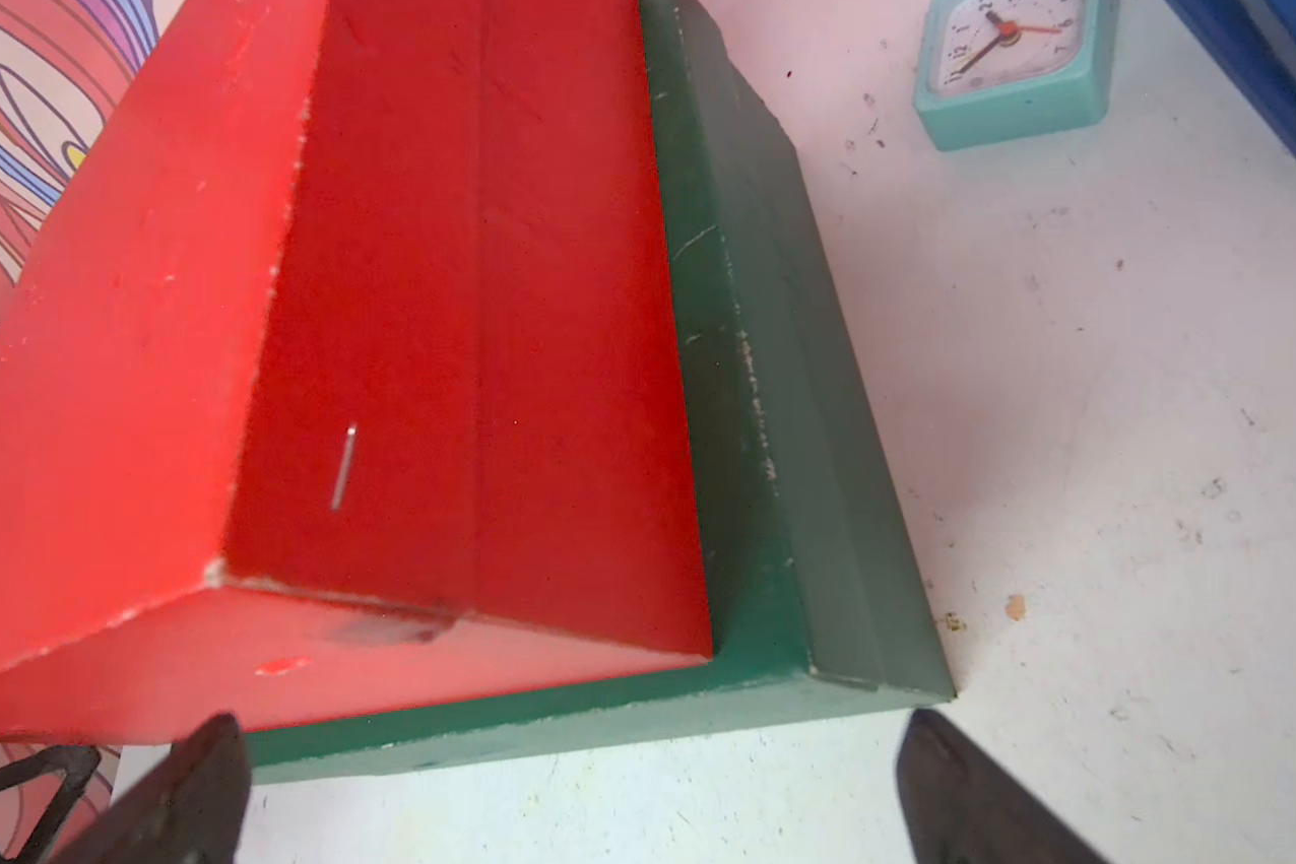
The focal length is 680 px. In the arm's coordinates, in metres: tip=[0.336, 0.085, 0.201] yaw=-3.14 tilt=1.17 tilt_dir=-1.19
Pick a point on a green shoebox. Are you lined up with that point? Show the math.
Green shoebox: at (824, 629)
Going straight down, the gripper lands at: (969, 794)
Gap right in the picture ≈ 0.006 m (measured in the arm's xy plane; from this camera angle, the point appears left of the landing spot)
Gap up in the picture ≈ 0.027 m
Picture right, in the arm's axes = (cos(yaw), sin(yaw)) = (cos(-3.14), sin(-3.14)) = (-1.000, -0.002)
Picture up, in the arm's axes = (-sin(yaw), cos(yaw)) = (0.002, -1.000)
Move = gap right * picture right + gap up * picture up = 0.006 * (-1.000, -0.002) + 0.027 * (0.002, -1.000) = (-0.006, -0.027) m
Goal = tip + move = (0.336, 0.085) + (-0.006, -0.027) = (0.330, 0.058) m
Length of the move = sqrt((-0.006)^2 + (-0.027)^2) = 0.028 m
Lined up (within 0.02 m)? 0.028 >= 0.02, so no
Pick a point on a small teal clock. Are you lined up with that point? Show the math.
Small teal clock: at (1020, 28)
Going straight down, the gripper lands at: (969, 794)
Gap right in the picture ≈ 0.093 m
Gap up in the picture ≈ 0.239 m
Picture right, in the arm's axes = (cos(yaw), sin(yaw)) = (cos(-3.14), sin(-3.14)) = (-1.000, -0.002)
Picture up, in the arm's axes = (-sin(yaw), cos(yaw)) = (0.002, -1.000)
Move = gap right * picture right + gap up * picture up = 0.093 * (-1.000, -0.002) + 0.239 * (0.002, -1.000) = (-0.093, -0.239) m
Goal = tip + move = (0.336, 0.085) + (-0.093, -0.239) = (0.243, -0.154) m
Length of the move = sqrt((-0.093)^2 + (-0.239)^2) = 0.256 m
Lined up (within 0.02 m)? 0.256 >= 0.02, so no
